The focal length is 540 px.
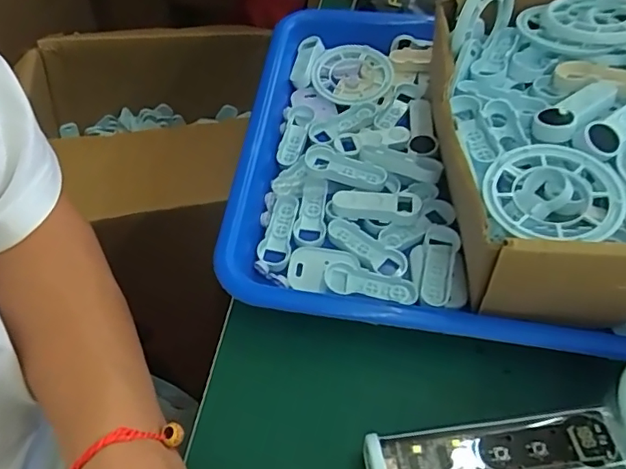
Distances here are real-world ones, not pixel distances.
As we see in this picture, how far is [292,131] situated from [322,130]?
0.82 inches

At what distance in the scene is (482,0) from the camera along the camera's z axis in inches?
12.04

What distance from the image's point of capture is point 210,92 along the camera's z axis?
0.844m

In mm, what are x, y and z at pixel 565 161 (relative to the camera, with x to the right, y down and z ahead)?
(118, -35, 273)

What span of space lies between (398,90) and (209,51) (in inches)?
19.39

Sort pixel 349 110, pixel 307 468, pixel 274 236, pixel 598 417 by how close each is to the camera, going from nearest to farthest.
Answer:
pixel 598 417 < pixel 307 468 < pixel 274 236 < pixel 349 110

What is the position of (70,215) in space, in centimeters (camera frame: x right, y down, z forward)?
(-13.9, -1.1, 29.4)

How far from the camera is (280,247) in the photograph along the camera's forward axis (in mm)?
323

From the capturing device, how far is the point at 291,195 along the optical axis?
1.093ft

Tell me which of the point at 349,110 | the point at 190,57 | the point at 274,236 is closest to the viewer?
the point at 274,236

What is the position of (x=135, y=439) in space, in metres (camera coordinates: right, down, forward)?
(-0.074, 0.085, 0.222)

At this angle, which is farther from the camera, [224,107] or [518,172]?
[224,107]

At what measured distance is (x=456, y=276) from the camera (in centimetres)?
31.4

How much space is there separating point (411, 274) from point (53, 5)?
1208mm

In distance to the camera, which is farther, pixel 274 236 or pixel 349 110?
pixel 349 110

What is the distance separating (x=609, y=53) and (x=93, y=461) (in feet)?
1.066

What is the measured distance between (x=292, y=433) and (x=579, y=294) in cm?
14.5

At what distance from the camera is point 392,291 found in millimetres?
308

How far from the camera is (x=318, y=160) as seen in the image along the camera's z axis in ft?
1.139

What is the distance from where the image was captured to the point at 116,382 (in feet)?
0.773

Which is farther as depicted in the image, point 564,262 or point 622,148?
point 622,148

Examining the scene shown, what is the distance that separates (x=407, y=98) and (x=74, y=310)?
0.864ft

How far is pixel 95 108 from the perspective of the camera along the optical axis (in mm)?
807
